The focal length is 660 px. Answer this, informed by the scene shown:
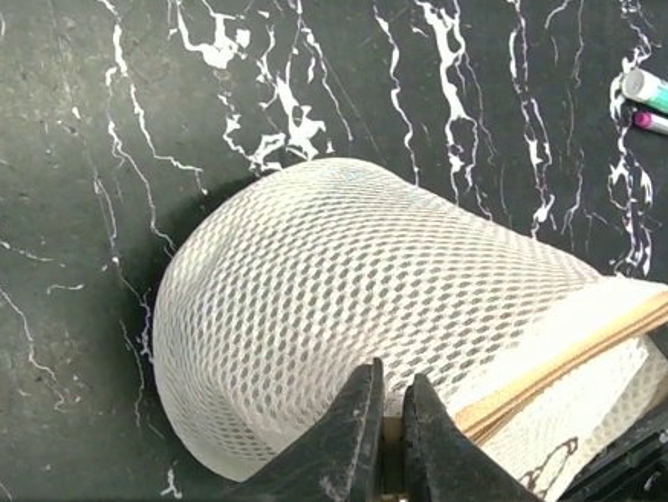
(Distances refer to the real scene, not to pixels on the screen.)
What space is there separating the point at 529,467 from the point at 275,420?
0.077 metres

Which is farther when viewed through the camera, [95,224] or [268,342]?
[95,224]

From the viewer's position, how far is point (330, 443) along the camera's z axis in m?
0.096

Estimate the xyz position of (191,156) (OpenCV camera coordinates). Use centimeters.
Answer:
(-6.0, -4.0, 29.5)

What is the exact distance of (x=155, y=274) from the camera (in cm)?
29.1

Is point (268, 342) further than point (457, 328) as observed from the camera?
Yes

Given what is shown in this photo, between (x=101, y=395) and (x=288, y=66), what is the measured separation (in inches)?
6.57

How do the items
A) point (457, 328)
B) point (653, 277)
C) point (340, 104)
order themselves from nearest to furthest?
point (457, 328) < point (340, 104) < point (653, 277)

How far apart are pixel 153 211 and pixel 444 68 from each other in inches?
6.91

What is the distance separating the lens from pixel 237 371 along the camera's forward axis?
8.37 inches

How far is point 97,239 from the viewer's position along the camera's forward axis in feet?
0.912

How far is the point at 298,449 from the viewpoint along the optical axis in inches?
3.71

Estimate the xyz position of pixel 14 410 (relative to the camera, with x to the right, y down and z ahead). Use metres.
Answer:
(-0.124, 0.063, 0.267)

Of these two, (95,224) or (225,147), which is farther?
(225,147)

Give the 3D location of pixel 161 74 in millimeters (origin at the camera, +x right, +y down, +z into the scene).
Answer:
(-70, -72, 285)

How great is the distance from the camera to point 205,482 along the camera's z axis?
0.311 m

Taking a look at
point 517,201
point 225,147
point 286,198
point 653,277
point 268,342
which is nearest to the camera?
point 268,342

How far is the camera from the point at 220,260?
236mm

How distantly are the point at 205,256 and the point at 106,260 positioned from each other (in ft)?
0.191

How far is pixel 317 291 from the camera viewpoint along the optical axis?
0.668 ft

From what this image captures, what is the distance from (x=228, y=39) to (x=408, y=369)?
0.623ft

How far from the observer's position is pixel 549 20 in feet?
1.318

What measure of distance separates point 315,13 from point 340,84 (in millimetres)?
34
